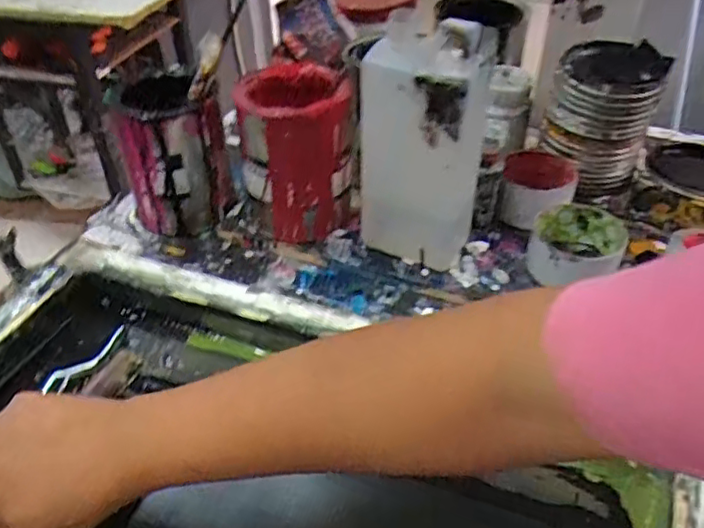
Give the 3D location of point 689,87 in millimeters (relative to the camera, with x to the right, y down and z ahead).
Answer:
(1054, -551, 1944)

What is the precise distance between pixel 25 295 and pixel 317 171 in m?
0.279

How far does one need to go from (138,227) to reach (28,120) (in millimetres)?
1473

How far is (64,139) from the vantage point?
1.947 metres

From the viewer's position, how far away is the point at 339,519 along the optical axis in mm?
404

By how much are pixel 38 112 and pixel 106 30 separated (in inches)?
18.66

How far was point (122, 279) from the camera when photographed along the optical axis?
558 millimetres

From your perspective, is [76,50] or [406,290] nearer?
[406,290]

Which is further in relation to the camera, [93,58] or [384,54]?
[93,58]

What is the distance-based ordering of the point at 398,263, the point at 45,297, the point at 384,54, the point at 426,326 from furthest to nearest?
the point at 398,263
the point at 45,297
the point at 384,54
the point at 426,326

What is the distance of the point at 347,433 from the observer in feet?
1.040

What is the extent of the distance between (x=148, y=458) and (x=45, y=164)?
5.933 feet

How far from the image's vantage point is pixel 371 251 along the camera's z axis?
0.619 m

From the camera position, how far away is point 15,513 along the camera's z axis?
1.129 ft

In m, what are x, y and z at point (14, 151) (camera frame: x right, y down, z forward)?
(-1.003, -0.334, 1.850)

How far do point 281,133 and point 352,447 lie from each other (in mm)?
323

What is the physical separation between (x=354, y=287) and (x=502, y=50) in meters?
0.322

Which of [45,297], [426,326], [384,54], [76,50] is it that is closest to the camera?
[426,326]

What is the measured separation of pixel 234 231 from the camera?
0.656 m

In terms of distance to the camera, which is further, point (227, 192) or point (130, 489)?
point (227, 192)

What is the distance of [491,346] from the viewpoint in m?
0.292

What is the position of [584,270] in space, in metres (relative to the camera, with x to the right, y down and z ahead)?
(0.208, 0.006, 0.556)

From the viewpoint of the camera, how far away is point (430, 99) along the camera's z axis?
1.630 feet
